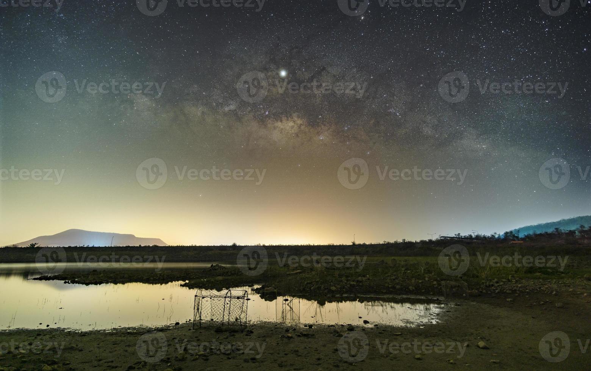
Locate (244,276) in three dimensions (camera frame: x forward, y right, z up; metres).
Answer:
(29.25, -5.22, -9.23)

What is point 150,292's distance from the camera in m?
22.8

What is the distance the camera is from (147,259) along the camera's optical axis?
6425 cm

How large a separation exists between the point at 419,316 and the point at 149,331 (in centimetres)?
1223

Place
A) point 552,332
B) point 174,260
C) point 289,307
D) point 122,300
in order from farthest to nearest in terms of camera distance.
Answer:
point 174,260, point 122,300, point 289,307, point 552,332

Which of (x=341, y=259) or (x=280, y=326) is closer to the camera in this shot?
(x=280, y=326)

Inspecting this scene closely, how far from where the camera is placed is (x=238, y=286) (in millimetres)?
24438

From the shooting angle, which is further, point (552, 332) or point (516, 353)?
point (552, 332)

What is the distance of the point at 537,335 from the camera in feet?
34.1

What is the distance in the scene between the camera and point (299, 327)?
40.3 ft

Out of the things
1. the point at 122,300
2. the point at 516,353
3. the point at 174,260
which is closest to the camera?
the point at 516,353

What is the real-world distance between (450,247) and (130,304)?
60147mm

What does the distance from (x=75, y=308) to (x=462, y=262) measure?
1243 inches

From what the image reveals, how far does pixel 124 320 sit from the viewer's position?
1409 cm

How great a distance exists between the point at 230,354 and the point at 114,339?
16.5 feet

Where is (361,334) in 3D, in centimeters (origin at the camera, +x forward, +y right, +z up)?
(1109, 256, -574)

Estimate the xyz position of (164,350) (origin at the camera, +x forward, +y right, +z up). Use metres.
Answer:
(9.11, -4.14, -5.24)

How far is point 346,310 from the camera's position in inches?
617

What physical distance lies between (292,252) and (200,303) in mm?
64308

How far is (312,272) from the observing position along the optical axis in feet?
83.6

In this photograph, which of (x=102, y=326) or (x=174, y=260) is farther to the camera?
(x=174, y=260)

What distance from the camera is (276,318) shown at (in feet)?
46.1

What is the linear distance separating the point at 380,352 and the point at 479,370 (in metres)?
2.66
